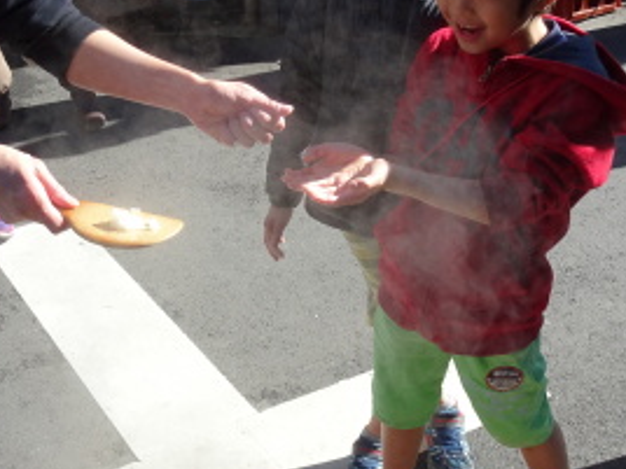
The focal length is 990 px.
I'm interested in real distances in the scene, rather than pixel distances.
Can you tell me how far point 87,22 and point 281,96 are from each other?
640 millimetres

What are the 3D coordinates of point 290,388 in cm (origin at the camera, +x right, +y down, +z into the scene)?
(-8, 53, 338)

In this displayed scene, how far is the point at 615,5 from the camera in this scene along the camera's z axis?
685 centimetres

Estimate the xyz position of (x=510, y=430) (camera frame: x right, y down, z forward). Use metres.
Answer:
(0.46, 0.46, 2.35)

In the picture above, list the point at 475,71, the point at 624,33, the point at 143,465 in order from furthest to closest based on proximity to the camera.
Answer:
1. the point at 624,33
2. the point at 143,465
3. the point at 475,71

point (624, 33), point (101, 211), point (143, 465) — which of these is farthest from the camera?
point (624, 33)

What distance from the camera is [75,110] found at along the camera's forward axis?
5.51 m

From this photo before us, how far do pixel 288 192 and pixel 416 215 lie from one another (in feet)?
1.36

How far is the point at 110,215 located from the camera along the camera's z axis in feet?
5.73

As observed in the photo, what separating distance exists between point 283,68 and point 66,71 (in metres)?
0.68

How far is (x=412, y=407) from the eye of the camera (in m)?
2.46

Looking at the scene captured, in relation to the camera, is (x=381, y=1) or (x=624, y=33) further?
(x=624, y=33)

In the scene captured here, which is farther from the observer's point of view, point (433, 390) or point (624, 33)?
point (624, 33)

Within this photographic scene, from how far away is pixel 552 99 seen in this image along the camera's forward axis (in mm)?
1953

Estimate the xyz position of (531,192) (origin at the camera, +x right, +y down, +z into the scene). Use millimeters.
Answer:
(419, -80, 1945)

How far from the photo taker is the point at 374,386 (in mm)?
2526

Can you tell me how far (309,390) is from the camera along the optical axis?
3.36 meters

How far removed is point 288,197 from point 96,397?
120cm

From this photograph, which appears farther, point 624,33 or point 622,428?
point 624,33

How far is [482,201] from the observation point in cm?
197

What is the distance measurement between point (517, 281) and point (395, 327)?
334 millimetres

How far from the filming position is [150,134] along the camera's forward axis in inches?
206

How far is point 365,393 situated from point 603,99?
1629mm
